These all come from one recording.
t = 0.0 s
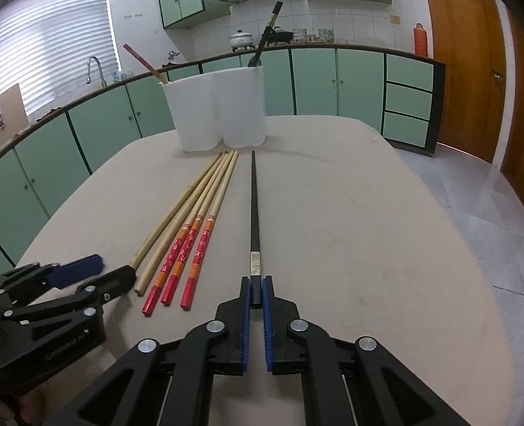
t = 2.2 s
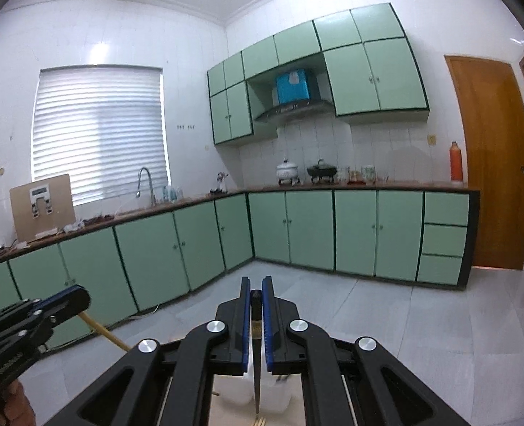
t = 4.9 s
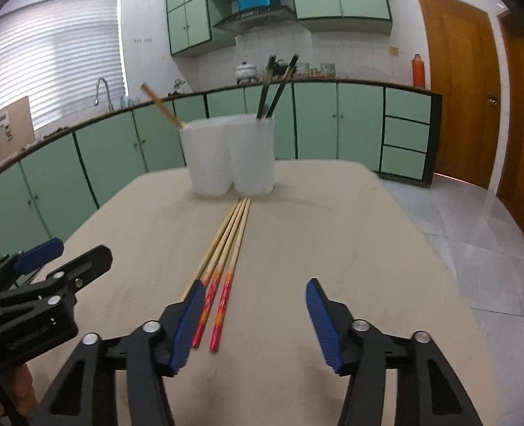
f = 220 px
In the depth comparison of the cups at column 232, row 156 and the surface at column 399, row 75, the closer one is the cups at column 232, row 156.
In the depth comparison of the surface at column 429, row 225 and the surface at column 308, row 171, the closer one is the surface at column 308, row 171.
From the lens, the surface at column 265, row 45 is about 1.954 m away.
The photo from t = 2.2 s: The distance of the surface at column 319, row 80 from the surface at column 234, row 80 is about 0.950 m.
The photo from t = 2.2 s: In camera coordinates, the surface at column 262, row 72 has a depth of 1.978 m.
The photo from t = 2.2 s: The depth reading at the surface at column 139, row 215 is 1.438 m.
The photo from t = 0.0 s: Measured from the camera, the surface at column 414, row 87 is 1.124 m away.
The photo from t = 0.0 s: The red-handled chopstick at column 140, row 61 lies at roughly 0.225 m from the camera.
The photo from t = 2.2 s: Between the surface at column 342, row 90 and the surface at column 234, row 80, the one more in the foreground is the surface at column 342, row 90.
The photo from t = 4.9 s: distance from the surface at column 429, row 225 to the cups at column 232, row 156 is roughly 1.294 m
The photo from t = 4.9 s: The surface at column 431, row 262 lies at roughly 0.188 m from the camera.
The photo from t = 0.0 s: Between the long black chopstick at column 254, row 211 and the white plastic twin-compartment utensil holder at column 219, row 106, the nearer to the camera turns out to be the long black chopstick.
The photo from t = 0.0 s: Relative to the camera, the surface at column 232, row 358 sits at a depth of 0.063 m.
